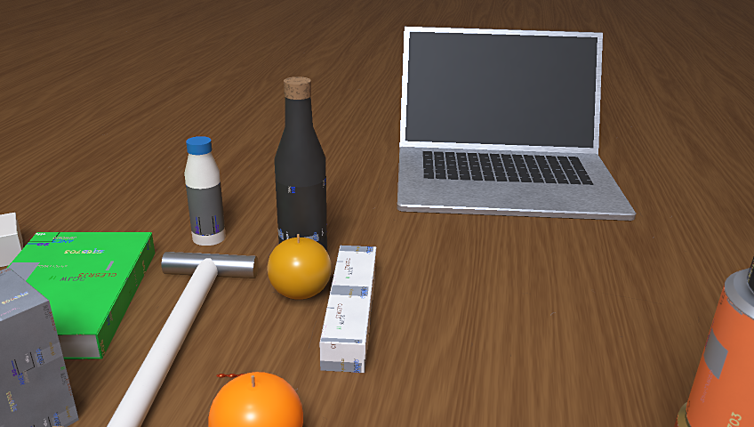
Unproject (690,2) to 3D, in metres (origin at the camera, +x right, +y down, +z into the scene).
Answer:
(1.227, -0.827, 2.607)

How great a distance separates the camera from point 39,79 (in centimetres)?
150.8

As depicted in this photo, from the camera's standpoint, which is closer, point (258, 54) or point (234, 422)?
point (234, 422)

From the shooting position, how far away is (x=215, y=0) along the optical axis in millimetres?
2428

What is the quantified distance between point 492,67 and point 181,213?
1.900ft

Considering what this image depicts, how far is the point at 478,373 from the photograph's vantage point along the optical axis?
65.9cm

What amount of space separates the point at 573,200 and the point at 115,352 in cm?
65.5

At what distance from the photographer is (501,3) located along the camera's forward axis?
8.209 feet

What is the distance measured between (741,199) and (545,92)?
35.3 centimetres

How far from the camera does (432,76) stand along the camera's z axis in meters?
1.159

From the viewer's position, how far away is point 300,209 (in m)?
0.776

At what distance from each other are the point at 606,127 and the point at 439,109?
14.58 inches

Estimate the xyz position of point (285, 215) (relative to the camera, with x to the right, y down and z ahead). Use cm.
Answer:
(-10.8, 0.3, 78.6)

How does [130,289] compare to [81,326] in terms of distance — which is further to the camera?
[130,289]

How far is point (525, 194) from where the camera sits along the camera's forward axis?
0.998 metres

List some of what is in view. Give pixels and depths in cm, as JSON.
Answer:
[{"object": "book", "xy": [85, 283], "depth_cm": 72.9}]

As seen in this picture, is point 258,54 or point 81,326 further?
point 258,54

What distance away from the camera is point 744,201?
1020mm
